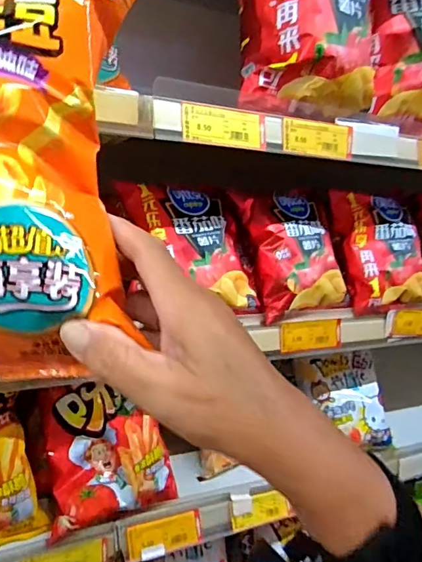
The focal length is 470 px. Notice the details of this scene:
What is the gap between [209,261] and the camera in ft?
1.806

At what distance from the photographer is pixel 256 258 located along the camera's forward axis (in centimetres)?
61.9

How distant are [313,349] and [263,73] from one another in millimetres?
348

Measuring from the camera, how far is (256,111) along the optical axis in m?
0.503

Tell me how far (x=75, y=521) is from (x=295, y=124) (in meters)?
0.512

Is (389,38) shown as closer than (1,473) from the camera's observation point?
No

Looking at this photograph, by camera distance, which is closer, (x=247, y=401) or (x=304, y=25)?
(x=247, y=401)

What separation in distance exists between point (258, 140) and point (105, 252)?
0.303 m

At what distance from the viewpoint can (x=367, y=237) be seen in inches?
27.14

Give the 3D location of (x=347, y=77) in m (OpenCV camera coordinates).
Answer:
(0.154, -0.230, 0.528)

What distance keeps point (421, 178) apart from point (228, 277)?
41.5 cm

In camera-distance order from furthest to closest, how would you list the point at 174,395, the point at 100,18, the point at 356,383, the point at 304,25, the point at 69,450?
1. the point at 356,383
2. the point at 69,450
3. the point at 304,25
4. the point at 100,18
5. the point at 174,395

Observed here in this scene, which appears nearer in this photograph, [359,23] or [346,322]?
[359,23]

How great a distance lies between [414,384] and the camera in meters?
1.430

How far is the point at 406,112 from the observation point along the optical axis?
2.091ft

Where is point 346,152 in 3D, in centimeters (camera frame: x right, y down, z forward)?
(16.1, -15.4, 56.0)

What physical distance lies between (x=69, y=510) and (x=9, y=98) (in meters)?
0.476

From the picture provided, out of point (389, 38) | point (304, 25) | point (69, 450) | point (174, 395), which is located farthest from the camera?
point (389, 38)

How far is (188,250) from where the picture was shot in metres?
0.546

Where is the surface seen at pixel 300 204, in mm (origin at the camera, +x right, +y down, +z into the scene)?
(125, -108, 655)

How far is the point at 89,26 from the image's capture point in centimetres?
25.0

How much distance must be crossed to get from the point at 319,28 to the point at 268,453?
45.0 cm

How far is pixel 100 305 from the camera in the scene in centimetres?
24.5
